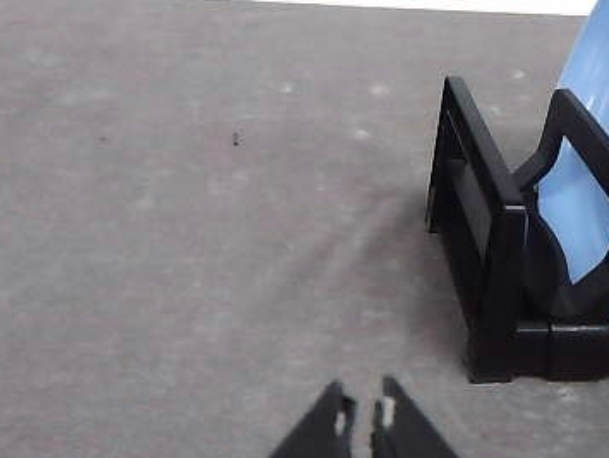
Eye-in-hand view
Q1. Depth estimate for pixel <604, 366>, please. In meters, please. Round it. Use a full sentence.
A1. Relative to the camera, pixel <604, 366> sits at a depth of 0.30 m.

Q2. I'd like the distance from the camera to pixel <81, 201>. In meters, please. Round it. Use a full sentence.
A2. The camera sees pixel <81, 201> at a depth of 0.41 m.

Q3. Depth to pixel <7, 436>, please. In meters, please. Round it. Use a full sentence.
A3. Pixel <7, 436> is at a depth of 0.28 m.

Q4. Camera-to-pixel <597, 90> range, in meters? Round it. Use a full sentence.
A4. Along the camera's viewing axis, pixel <597, 90> is 0.38 m out.

